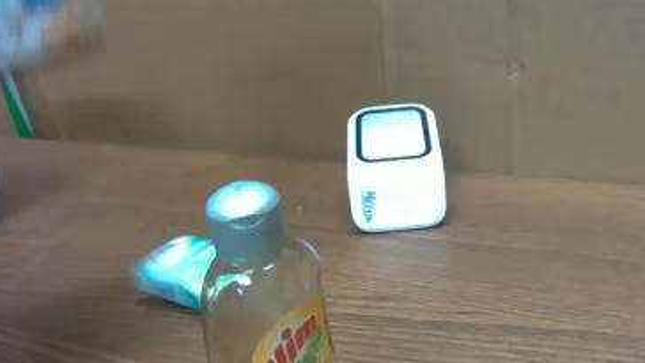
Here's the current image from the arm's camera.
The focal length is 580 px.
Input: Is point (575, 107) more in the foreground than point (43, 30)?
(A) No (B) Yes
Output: A
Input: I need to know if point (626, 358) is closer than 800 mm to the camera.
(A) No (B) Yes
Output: B
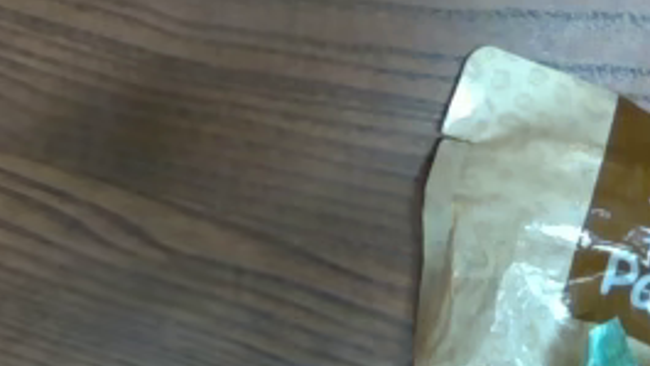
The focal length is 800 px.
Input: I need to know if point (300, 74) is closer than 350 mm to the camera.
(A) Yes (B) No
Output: A
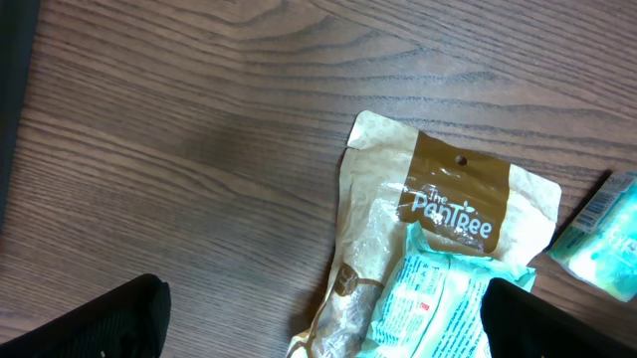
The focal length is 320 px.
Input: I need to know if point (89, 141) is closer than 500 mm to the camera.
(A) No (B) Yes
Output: B
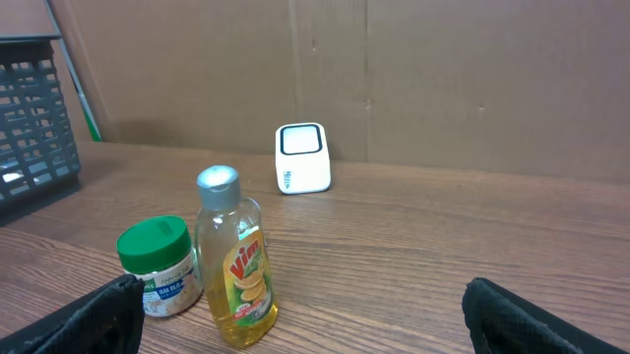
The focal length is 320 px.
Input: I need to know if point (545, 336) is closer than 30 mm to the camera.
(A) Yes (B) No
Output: B
